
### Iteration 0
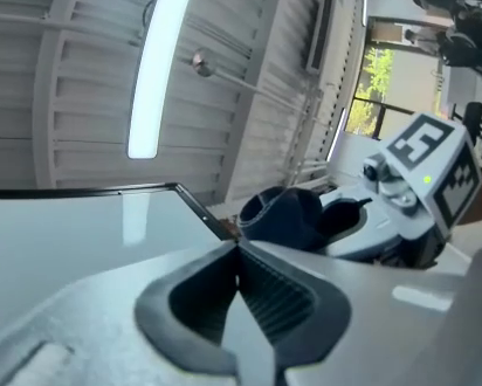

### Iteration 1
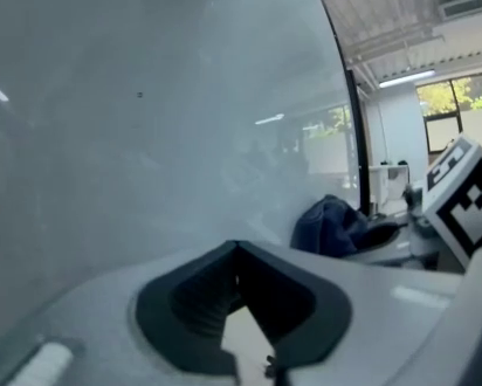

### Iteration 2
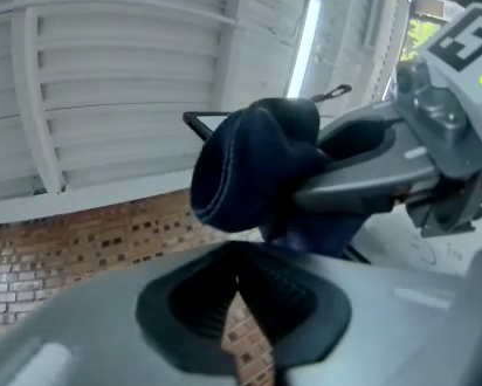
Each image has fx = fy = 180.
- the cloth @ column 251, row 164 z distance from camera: 9.7 centimetres
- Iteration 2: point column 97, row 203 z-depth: 111.0 centimetres
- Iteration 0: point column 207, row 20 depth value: 102.9 centimetres
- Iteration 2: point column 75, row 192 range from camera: 112.1 centimetres
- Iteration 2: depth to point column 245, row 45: 124.9 centimetres
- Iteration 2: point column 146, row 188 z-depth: 138.8 centimetres
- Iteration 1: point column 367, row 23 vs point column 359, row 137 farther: point column 367, row 23
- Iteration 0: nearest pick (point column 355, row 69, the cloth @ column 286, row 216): the cloth @ column 286, row 216
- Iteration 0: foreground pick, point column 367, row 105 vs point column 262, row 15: point column 262, row 15
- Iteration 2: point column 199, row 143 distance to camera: 168.9 centimetres
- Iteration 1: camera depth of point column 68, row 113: 9.5 centimetres
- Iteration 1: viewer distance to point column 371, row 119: 333.7 centimetres
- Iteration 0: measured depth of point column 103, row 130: 99.9 centimetres
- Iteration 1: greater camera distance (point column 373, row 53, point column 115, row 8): point column 373, row 53
